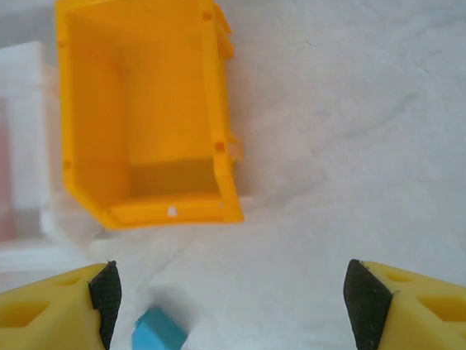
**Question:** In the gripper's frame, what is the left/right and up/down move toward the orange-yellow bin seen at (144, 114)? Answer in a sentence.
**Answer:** Aligning the claw with the orange-yellow bin seen at (144, 114) in the gripper frame takes 78 mm to the left and 25 mm down.

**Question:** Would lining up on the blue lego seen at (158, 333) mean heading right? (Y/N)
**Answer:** N

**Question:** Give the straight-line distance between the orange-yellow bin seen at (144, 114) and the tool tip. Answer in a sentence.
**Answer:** The fingertips are 232 mm from the orange-yellow bin seen at (144, 114).

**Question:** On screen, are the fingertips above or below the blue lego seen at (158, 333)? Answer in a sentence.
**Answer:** In the photo, the fingertips are above the blue lego seen at (158, 333).

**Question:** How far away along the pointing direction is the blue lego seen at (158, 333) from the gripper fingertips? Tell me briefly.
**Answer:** Still 105 mm.

